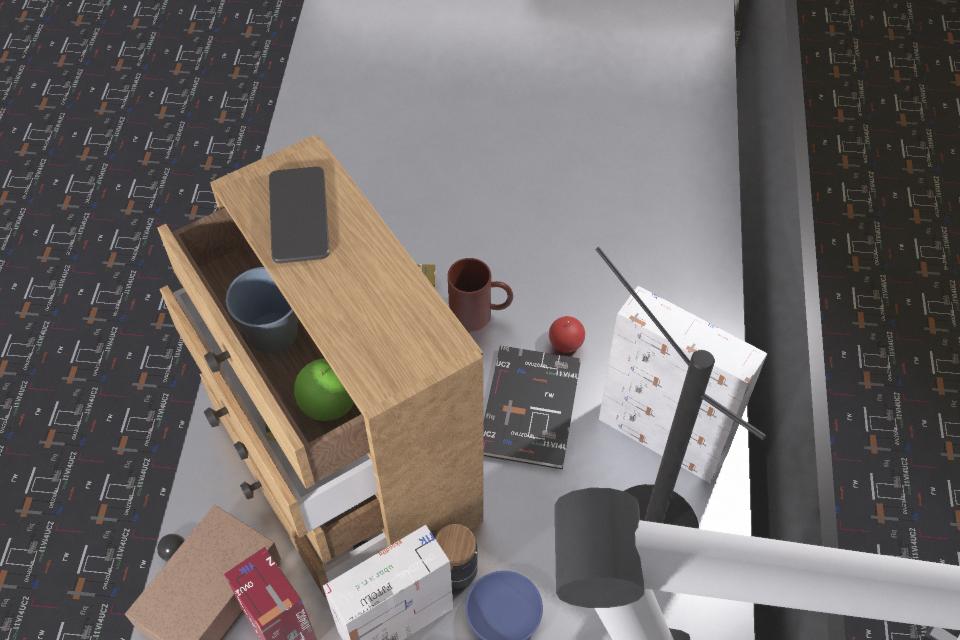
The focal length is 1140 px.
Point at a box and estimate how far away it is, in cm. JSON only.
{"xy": [269, 599], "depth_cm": 147.8}
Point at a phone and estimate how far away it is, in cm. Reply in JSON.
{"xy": [298, 215], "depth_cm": 143.6}
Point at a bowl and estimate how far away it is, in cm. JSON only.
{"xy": [504, 606], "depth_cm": 164.9}
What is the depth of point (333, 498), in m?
1.427
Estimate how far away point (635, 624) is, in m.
1.167
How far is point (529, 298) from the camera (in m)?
1.951
